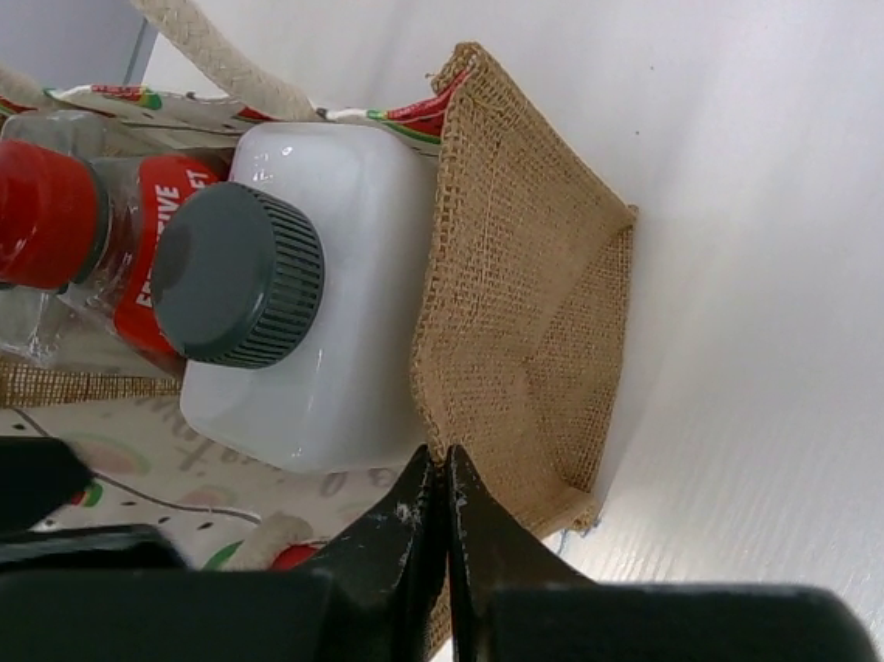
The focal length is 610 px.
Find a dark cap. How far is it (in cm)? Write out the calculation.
Position in the image: (236, 282)
Endpoints: (220, 364), (255, 189)
Span in the image = √((255 - 220)² + (364 - 189)²) = 178 px
Real span ≈ 3.4 cm
Depth = focal length × real span / span in the image = 610 × 3.4 / 178 = 11.7 cm
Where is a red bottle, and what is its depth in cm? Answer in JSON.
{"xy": [50, 220], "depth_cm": 12.2}
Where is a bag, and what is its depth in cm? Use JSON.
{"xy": [515, 352], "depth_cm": 17.9}
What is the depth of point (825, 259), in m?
0.224
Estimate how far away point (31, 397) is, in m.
0.237
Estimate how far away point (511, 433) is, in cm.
18.6
